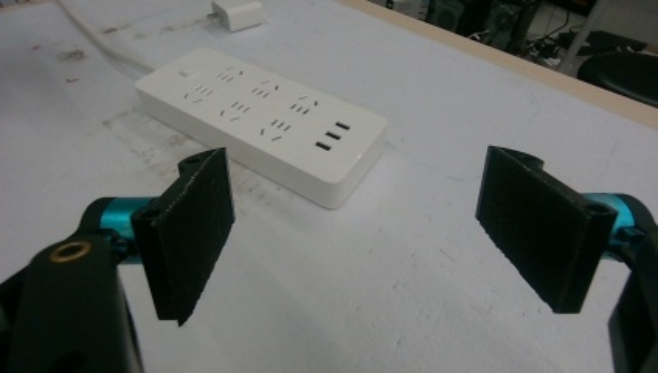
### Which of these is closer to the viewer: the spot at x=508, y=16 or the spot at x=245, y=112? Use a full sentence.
Comparing the spot at x=508, y=16 with the spot at x=245, y=112, the nearer to the camera is the spot at x=245, y=112.

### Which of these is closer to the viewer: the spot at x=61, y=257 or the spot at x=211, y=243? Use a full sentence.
Comparing the spot at x=61, y=257 with the spot at x=211, y=243, the nearer to the camera is the spot at x=61, y=257.

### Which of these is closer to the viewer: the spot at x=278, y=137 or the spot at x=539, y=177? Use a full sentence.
Comparing the spot at x=278, y=137 with the spot at x=539, y=177, the nearer to the camera is the spot at x=539, y=177.

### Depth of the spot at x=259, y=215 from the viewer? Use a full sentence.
The z-distance from the camera to the spot at x=259, y=215 is 24.3 centimetres.

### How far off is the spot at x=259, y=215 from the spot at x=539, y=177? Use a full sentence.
The distance from the spot at x=539, y=177 to the spot at x=259, y=215 is 18.9 centimetres.

